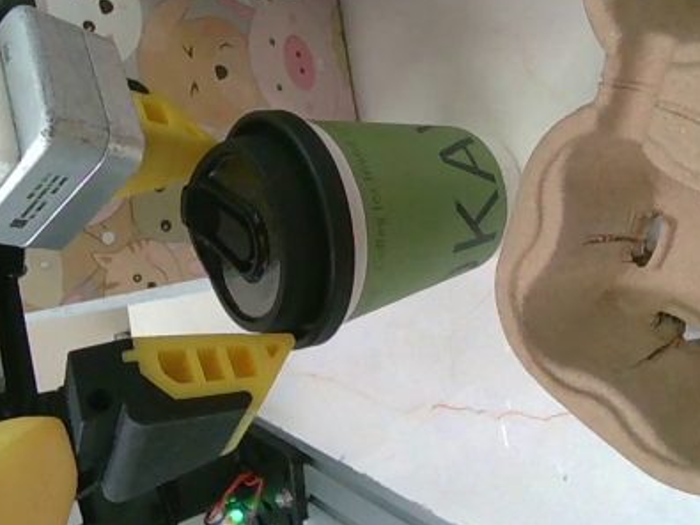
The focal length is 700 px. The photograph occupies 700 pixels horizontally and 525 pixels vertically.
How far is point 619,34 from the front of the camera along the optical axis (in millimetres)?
187

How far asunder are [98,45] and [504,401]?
0.244 m

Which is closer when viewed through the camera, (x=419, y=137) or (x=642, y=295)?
(x=642, y=295)

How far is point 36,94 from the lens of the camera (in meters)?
0.146

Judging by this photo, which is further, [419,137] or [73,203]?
[419,137]

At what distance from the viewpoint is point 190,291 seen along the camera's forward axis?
1.147 feet

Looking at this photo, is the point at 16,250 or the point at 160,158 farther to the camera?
the point at 160,158

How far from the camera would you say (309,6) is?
0.366m

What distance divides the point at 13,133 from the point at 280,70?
0.218 metres

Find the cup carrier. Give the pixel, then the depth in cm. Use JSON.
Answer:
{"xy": [693, 222], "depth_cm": 22.3}

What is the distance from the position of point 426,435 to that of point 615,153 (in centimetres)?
22.3

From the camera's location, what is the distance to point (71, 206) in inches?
6.50

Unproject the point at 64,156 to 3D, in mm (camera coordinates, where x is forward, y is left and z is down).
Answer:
(149, 59, -22)

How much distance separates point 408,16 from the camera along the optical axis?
33.8 cm

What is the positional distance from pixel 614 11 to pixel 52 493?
0.178 m

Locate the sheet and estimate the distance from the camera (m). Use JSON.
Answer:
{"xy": [233, 45], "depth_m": 0.333}

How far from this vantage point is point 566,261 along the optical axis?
0.755 ft

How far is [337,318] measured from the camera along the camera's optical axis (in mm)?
239

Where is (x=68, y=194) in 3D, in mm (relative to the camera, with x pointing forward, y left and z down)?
(160, 63, -16)

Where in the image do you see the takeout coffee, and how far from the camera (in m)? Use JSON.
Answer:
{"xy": [374, 222], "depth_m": 0.233}
